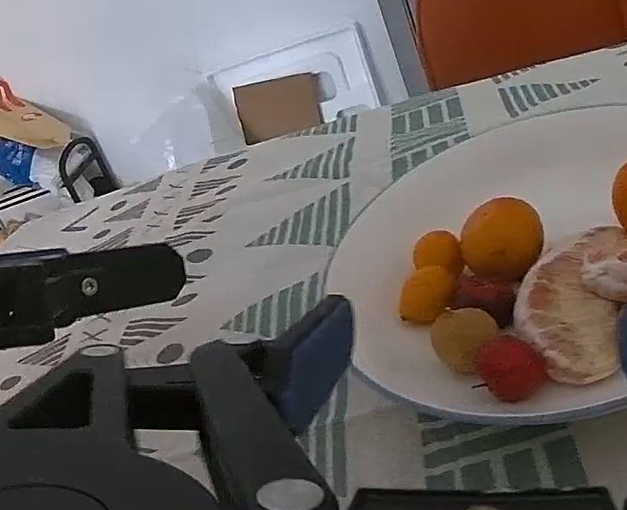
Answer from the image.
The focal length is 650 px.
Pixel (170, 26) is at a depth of 175 centimeters.
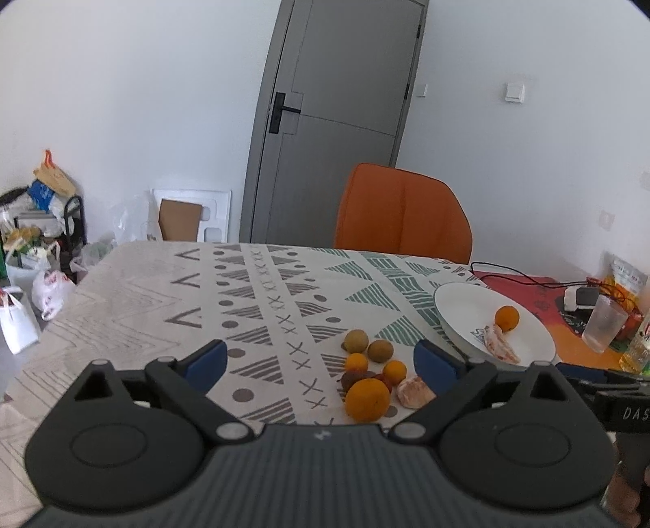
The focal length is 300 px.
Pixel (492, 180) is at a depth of 106 centimeters.
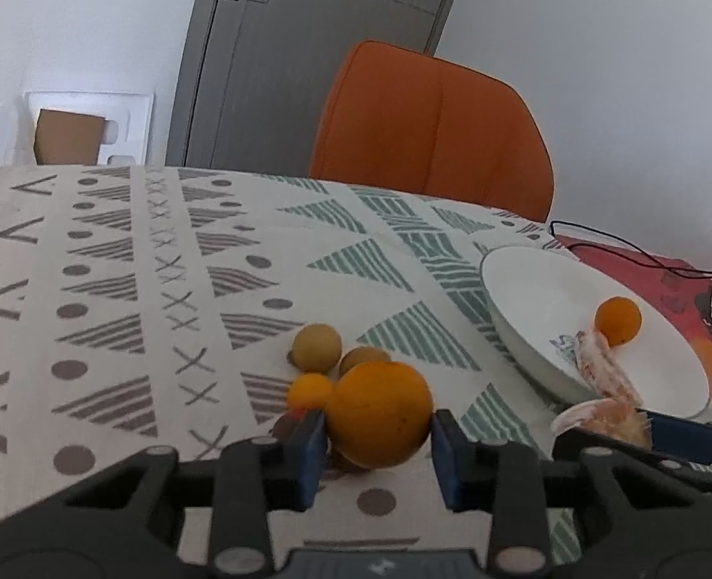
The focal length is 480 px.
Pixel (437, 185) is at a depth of 83 centimeters.
